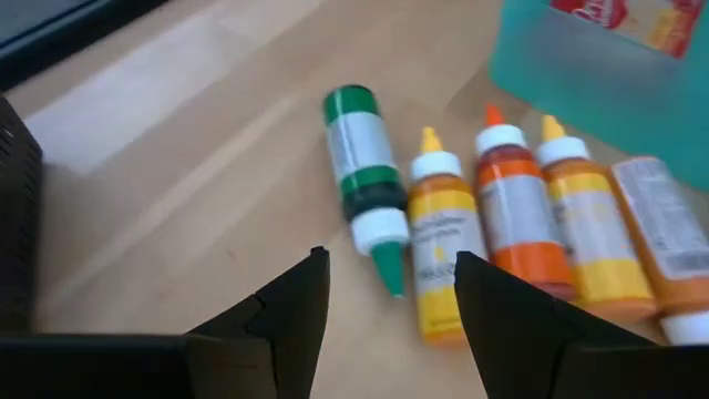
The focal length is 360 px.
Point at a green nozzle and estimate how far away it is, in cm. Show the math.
Position in the image: (388, 256)
Edges: (386, 243), (388, 290)
Size in the image = sqrt((388 - 386)**2 + (290 - 243)**2) = 47 px
Actual size ~ 2.3 cm
Distance = focal length * actual size / size in the image = 360 * 2.3 / 47 = 17.6 cm
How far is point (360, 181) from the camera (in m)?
0.182
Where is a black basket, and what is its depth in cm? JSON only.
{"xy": [20, 151], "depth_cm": 19.3}
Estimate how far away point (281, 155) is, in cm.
22.7
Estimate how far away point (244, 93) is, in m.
0.253
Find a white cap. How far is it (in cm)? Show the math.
Position in the image: (501, 134)
Edges: (477, 143), (523, 134)
Size in the image = sqrt((523 - 477)**2 + (143 - 134)**2) = 47 px
Actual size ~ 2.6 cm
Distance = focal length * actual size / size in the image = 360 * 2.6 / 47 = 19.9 cm
